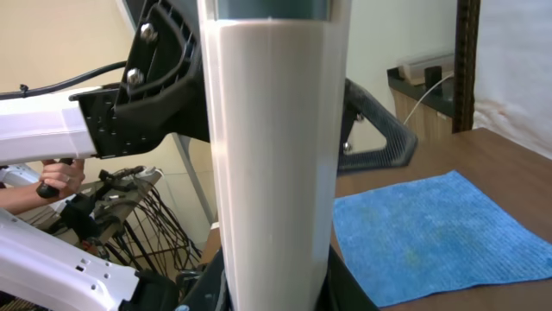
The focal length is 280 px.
Depth of the pipette barrel at pixel <272, 130> from the viewer? Use a full sentence. -> The pipette barrel at pixel <272, 130> appears at a camera distance of 0.051 meters.
How much distance separates the camera from the spot at <15, 27>? Use a full sentence. -> From the viewpoint of this photo, the spot at <15, 27> is 1.252 meters away.
Would you say the spot at <122, 280> is behind the spot at <330, 267>, depth-wise, from the camera's view? Answer yes or no. -> Yes.
How far back from the lens is the spot at <538, 87>? Use a full sentence. -> The distance between the camera and the spot at <538, 87> comes out to 0.607 meters.
